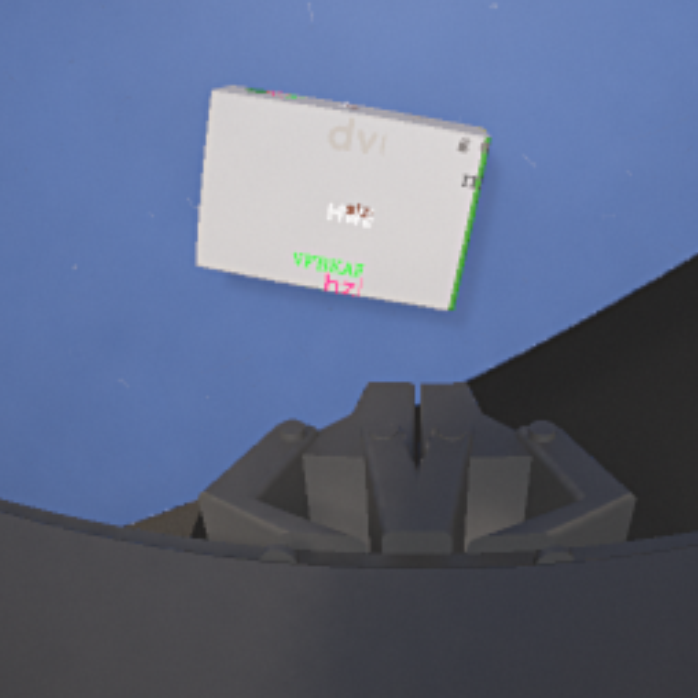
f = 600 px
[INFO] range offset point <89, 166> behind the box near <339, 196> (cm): 2.9
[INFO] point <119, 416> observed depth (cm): 27.8
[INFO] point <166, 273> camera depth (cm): 23.9
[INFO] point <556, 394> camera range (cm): 62.1
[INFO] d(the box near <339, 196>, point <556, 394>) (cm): 49.5
